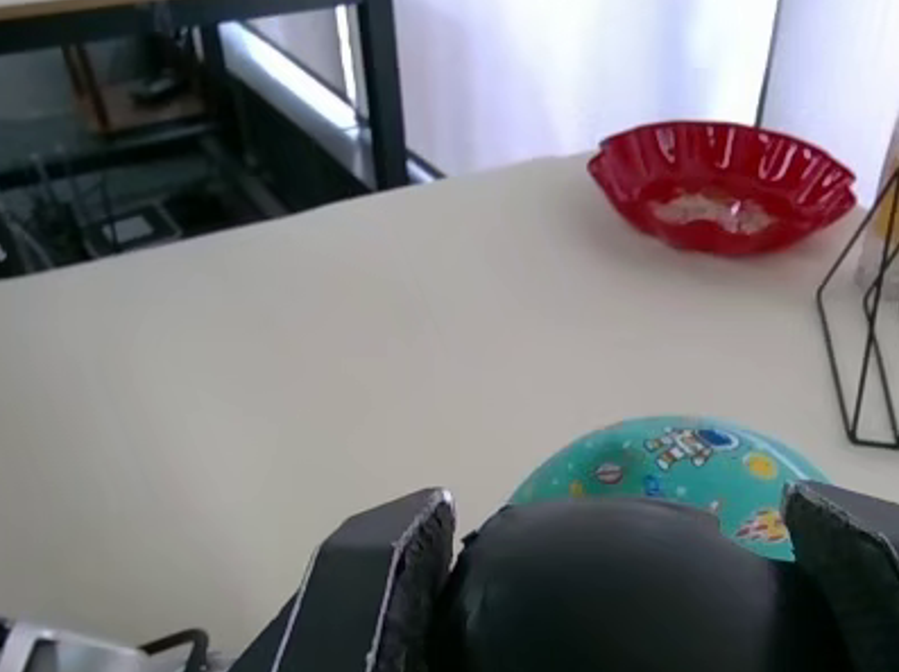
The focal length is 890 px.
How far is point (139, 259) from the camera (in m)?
0.80
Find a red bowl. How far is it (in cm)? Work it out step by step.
Location: (725, 188)
Endpoints: (603, 188), (850, 188)
Span in the image = 850 − 603 = 247 px
Physical span ≈ 22.4 cm
Depth = focal length × physical span ÷ span in the image = 890 × 22.4 ÷ 247 = 80.7 cm
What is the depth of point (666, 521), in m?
0.08
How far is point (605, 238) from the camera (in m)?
0.81
